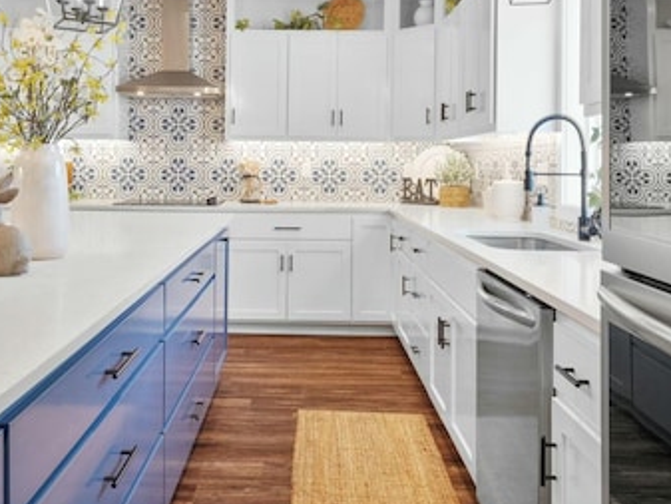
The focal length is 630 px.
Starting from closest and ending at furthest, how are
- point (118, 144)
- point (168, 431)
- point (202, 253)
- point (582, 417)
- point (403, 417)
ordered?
point (582, 417), point (168, 431), point (202, 253), point (403, 417), point (118, 144)

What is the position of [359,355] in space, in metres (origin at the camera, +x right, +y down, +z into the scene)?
(0.14, 0.64, 4.20)

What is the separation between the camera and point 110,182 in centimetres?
513

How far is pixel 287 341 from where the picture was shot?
4482 millimetres

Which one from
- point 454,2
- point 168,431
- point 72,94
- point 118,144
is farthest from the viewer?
point 118,144

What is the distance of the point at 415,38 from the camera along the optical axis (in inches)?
179

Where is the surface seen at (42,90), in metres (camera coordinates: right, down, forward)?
(-0.84, -0.46, 1.72)

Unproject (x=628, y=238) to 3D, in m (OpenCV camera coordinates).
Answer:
(0.48, -0.03, 1.10)

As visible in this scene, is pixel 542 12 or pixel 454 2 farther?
pixel 454 2

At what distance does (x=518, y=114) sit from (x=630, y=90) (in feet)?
7.44

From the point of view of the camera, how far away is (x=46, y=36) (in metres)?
1.69

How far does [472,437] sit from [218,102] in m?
3.55

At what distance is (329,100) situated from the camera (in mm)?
4733

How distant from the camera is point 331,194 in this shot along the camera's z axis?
5.22 m

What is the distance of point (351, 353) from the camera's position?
4.25m

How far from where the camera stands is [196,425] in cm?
269

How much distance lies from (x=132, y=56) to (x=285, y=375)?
9.55ft

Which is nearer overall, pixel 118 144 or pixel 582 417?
pixel 582 417

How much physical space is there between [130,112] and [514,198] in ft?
10.4

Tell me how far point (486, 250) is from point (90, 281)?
136 cm

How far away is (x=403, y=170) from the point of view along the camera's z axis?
203 inches

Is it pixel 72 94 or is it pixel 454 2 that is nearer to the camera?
pixel 72 94

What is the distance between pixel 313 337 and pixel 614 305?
11.7 feet
